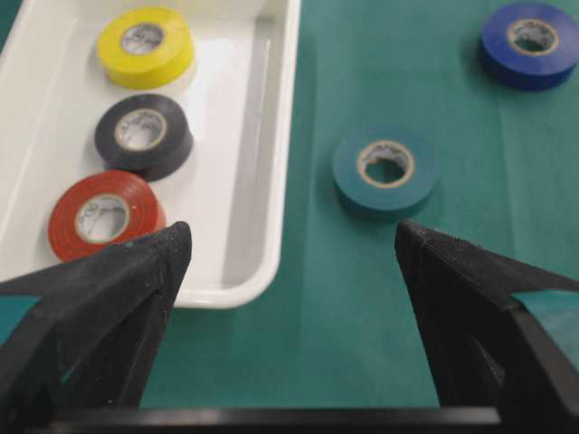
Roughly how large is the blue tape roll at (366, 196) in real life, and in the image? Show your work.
Real size ≈ 7.0 cm
Edge pixels: (333, 171), (439, 171)
Apparent size = 439 − 333 = 106 px
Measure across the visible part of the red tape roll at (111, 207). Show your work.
Real size ≈ 7.2 cm
Edge pixels: (48, 230), (152, 192)
Apparent size = √((152 − 48)² + (230 − 192)²) = 111 px
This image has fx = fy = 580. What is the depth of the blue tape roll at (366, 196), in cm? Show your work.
Depth = focal length × real size ÷ apparent size = 580 × 7.0 ÷ 106 = 38.3 cm
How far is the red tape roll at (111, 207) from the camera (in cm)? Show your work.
Depth = focal length × real size ÷ apparent size = 580 × 7.2 ÷ 111 = 37.6 cm
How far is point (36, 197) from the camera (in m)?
0.416
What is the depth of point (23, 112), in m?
0.443
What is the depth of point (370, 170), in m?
0.406
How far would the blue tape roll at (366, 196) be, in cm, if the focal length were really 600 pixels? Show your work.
Depth = focal length × real size ÷ apparent size = 600 × 7.0 ÷ 106 = 39.6 cm
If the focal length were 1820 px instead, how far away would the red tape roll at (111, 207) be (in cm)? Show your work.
Depth = focal length × real size ÷ apparent size = 1820 × 7.2 ÷ 111 = 118.1 cm
